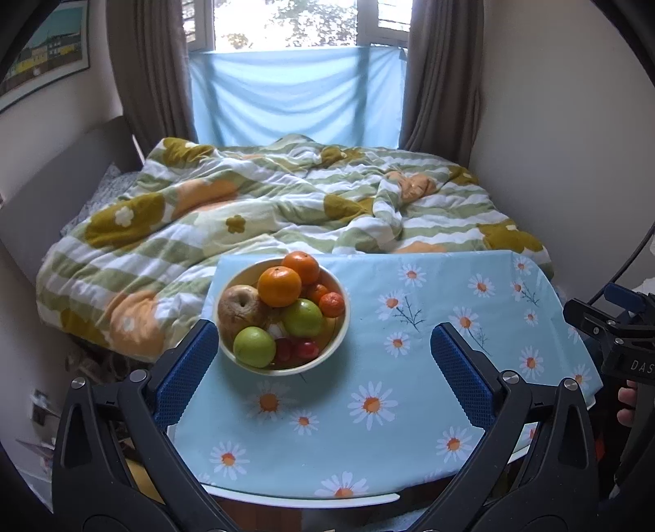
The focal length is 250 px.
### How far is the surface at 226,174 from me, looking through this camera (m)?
0.856 m

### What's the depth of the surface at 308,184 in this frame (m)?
0.920 m

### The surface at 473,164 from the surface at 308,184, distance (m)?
1.052 m

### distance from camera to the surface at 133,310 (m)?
0.556 m

